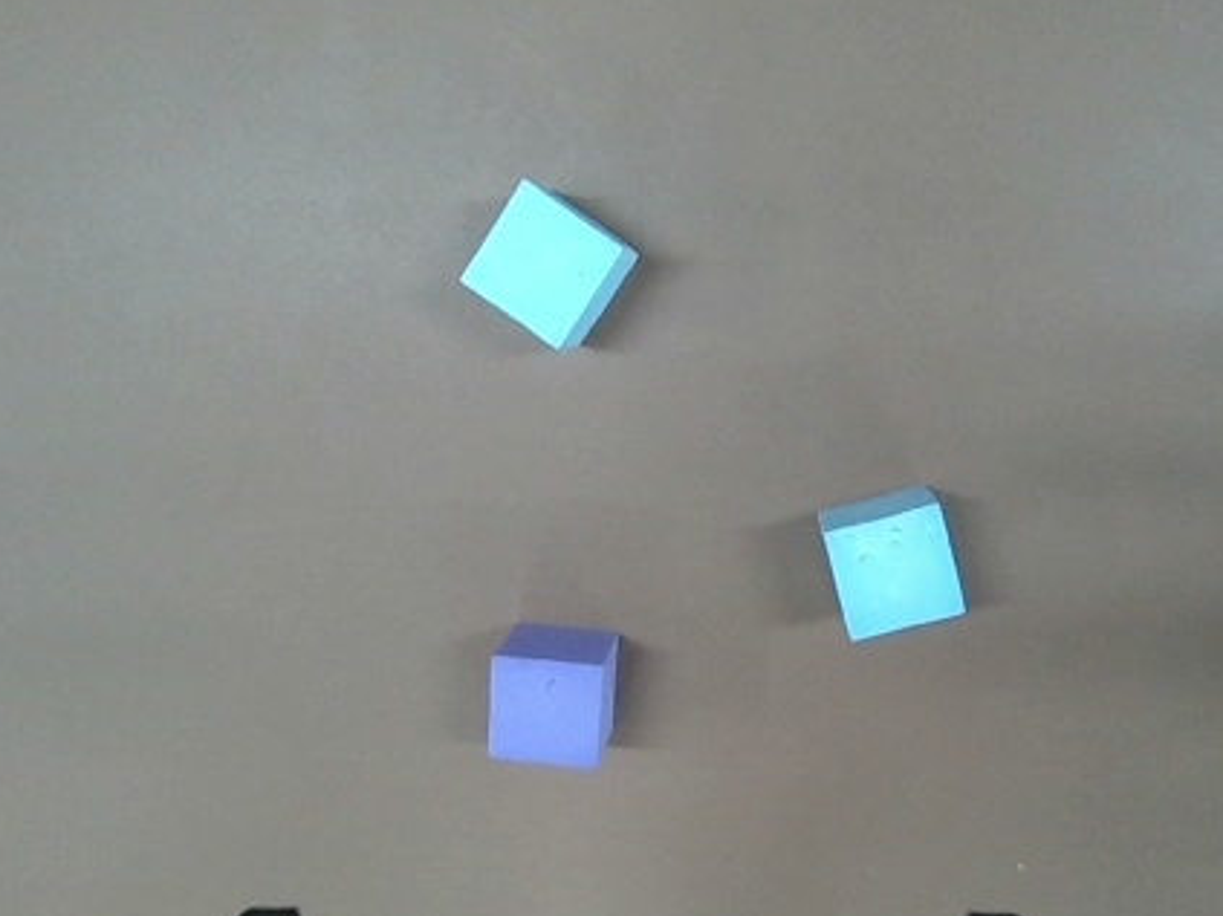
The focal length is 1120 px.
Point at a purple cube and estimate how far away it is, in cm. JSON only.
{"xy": [550, 671], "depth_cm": 59.5}
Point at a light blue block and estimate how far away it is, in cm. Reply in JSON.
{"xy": [550, 267], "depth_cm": 54.8}
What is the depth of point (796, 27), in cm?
57.3
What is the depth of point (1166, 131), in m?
0.572
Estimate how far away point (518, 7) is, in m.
0.579
